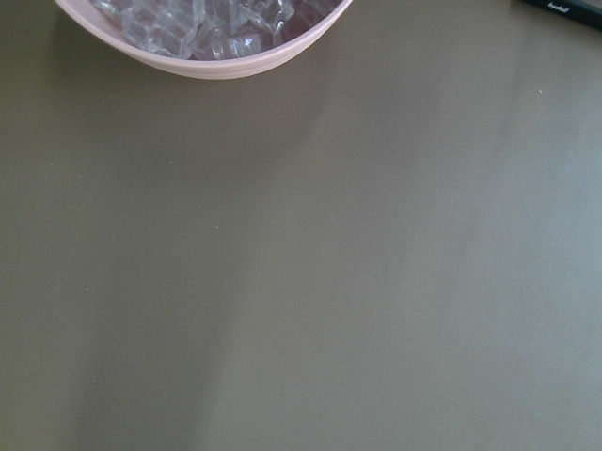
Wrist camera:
Distance from camera to the spot at pixel (x=572, y=282): does it exceed 0.7 metres? Yes or no?
no
How far off is the spot at pixel (x=521, y=93) from whoever took this picture (metres)? Number only.
0.331
What's the z-distance of the spot at pixel (x=442, y=84) from the camera (metres)? Number only.
0.327
Camera distance of the spot at pixel (x=29, y=429) (metres)? Number only.
0.303
Can you estimate how far the spot at pixel (x=29, y=429) is from the spot at pixel (x=572, y=282) (metres)? Number only.
0.410
What's the spatial distance between the spot at pixel (x=252, y=97) and the spot at pixel (x=521, y=93) (metres)? Number only.
0.204
